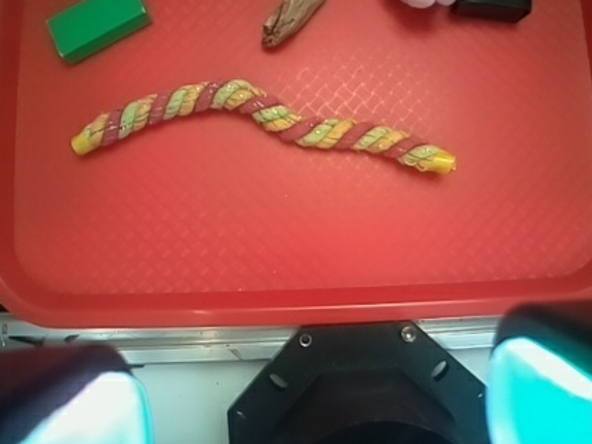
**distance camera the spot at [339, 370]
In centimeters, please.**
Approximately 25.5 centimeters.

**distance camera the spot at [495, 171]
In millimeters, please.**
Somewhere near 275 millimeters.

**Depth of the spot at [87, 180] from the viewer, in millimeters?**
Looks like 283 millimeters.

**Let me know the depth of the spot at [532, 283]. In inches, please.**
Close to 10.7 inches.

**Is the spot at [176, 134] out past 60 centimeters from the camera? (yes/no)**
No

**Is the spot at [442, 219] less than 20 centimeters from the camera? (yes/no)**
No

